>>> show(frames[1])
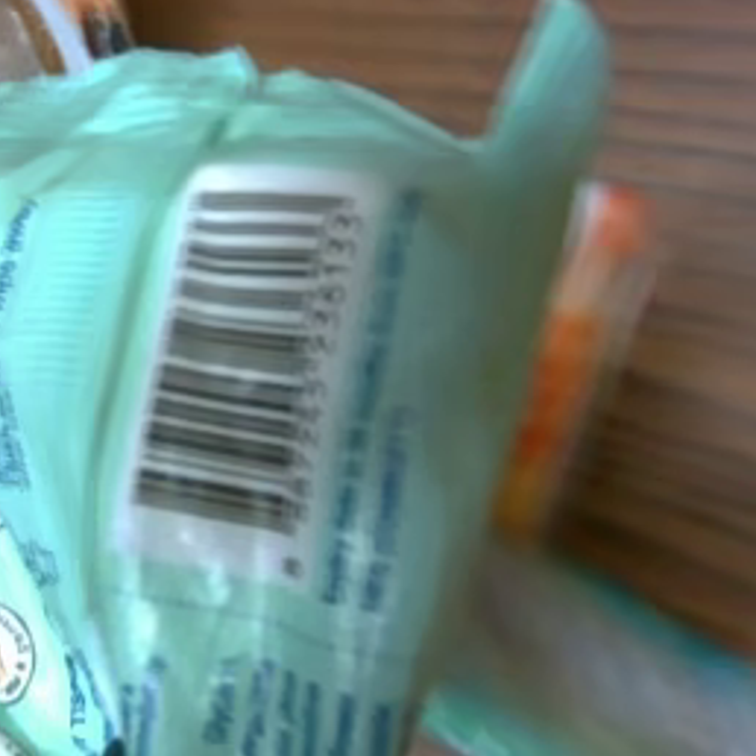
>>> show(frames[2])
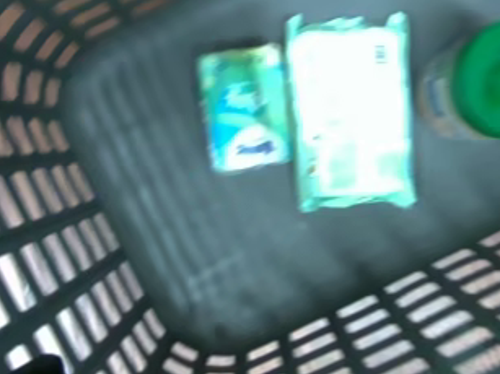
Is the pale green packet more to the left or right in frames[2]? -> right
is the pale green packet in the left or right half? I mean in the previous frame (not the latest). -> left
